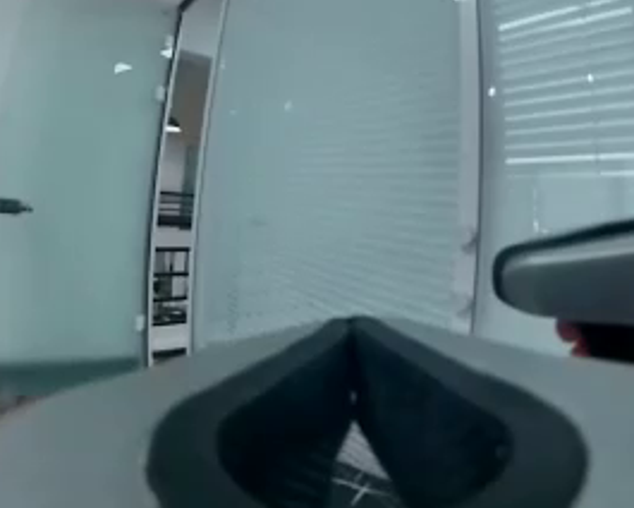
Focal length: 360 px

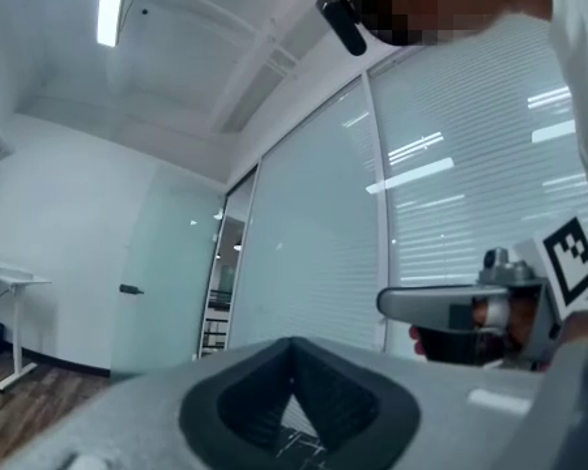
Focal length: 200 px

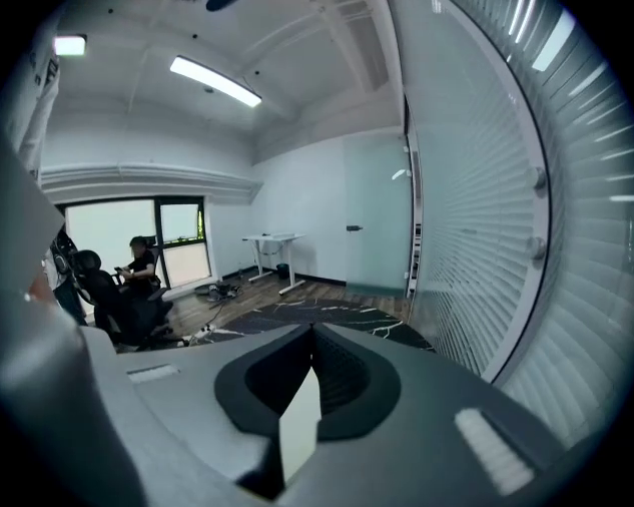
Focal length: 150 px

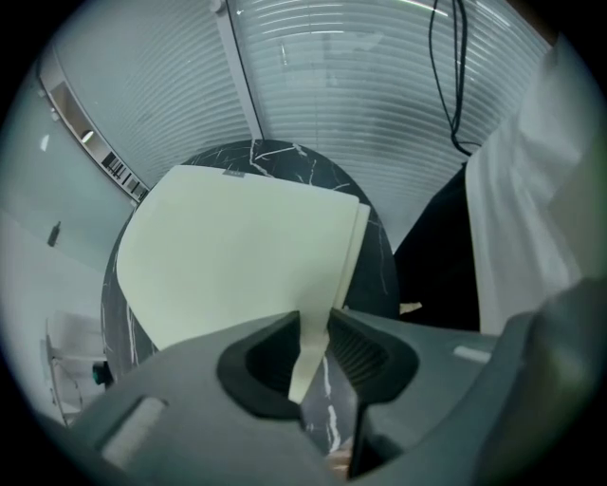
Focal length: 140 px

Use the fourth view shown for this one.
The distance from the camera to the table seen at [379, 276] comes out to 17.0 cm.
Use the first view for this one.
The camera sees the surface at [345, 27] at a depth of 70.8 cm.
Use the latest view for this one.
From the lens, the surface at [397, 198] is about 52.1 cm away.
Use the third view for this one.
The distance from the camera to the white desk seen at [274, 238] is 211.4 cm.
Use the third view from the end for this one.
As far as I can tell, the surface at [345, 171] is 86.1 cm from the camera.
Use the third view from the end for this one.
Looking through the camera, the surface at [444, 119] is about 54.7 cm away.
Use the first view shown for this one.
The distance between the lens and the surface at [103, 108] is 177.1 cm.
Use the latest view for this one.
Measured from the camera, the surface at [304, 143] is 39.2 cm away.
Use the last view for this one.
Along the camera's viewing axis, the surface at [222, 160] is 33.4 cm out.
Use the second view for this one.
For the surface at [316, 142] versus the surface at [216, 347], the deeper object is the surface at [216, 347].
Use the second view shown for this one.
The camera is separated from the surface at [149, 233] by 174.2 cm.
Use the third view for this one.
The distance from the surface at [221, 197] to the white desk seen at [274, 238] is 175.9 cm.
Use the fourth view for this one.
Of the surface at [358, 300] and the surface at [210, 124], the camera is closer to the surface at [358, 300].
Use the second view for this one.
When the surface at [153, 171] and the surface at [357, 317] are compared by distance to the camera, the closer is the surface at [357, 317].
